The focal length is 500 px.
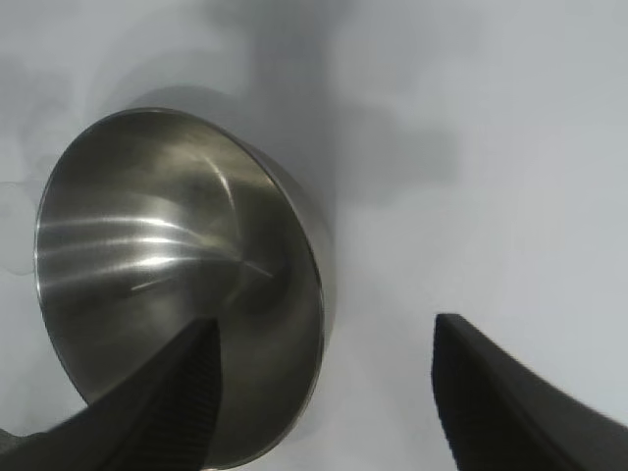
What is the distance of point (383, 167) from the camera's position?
29.9 cm

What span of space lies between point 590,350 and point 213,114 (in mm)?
263

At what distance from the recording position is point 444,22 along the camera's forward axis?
282 millimetres

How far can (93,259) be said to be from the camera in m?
0.300

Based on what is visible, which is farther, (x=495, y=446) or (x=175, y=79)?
(x=175, y=79)

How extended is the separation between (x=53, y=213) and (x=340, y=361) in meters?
0.187

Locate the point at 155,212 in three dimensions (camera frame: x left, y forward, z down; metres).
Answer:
(0.103, 0.321, -0.008)

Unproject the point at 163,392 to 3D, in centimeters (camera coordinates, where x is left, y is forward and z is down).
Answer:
(2.6, 8.5, 2.8)

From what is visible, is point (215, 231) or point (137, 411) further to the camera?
point (215, 231)

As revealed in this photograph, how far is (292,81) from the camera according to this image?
31.4cm

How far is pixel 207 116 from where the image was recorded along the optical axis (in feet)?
1.103

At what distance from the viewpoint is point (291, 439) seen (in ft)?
1.092

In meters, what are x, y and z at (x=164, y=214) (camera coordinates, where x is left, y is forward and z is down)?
(0.098, 0.324, -0.007)

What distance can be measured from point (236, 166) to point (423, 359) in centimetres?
16.3

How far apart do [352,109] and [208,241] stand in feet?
0.410

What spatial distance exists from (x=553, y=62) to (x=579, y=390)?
17.4cm

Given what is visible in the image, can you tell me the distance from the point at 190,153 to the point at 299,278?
0.101 metres

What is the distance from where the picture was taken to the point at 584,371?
0.270 meters

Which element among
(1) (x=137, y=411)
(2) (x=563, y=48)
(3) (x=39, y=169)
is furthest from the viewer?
(3) (x=39, y=169)

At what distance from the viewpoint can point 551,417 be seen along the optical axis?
7.6cm

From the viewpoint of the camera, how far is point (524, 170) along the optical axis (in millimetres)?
273

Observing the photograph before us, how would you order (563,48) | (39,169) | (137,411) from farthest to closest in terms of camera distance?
1. (39,169)
2. (563,48)
3. (137,411)

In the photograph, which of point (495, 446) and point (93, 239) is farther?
point (93, 239)
